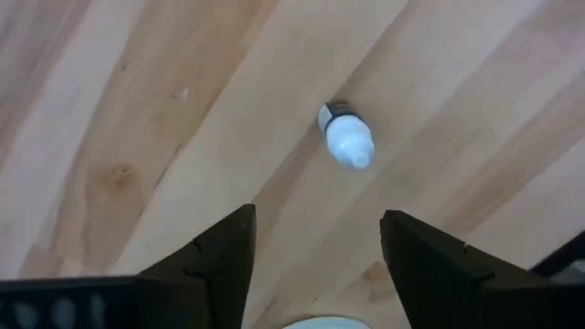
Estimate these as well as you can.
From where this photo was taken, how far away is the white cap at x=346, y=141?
10.9 centimeters
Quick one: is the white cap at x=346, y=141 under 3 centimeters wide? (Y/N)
Y
